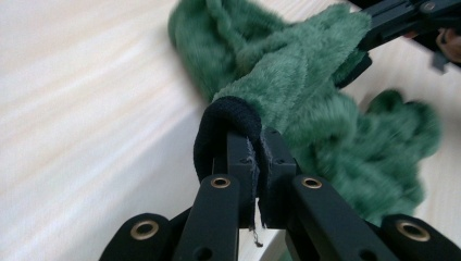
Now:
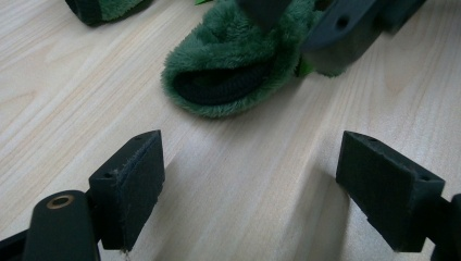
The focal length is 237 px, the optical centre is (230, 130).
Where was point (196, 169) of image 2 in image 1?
out of view
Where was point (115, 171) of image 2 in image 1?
on the gripper
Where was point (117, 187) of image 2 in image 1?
on the gripper
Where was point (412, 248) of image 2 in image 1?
on the gripper
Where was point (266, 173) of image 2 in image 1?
out of view
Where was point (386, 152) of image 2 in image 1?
on the gripper
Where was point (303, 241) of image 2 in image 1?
out of view
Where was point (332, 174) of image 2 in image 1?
out of view
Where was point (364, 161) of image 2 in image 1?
on the gripper
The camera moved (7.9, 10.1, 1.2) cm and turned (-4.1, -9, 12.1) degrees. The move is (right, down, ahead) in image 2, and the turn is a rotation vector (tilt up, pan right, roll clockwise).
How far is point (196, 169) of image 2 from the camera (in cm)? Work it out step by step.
In image 1: out of view, so can't triangulate
Depth by eye ≈ 10.7 cm
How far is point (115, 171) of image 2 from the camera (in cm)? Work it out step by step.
In image 1: it moves with the camera, so can't triangulate
Depth by eye ≈ 6.2 cm
